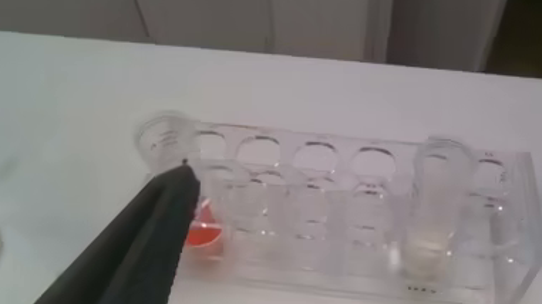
- width of the emptied test tube @ (443, 164) in scene: 2.6 cm.
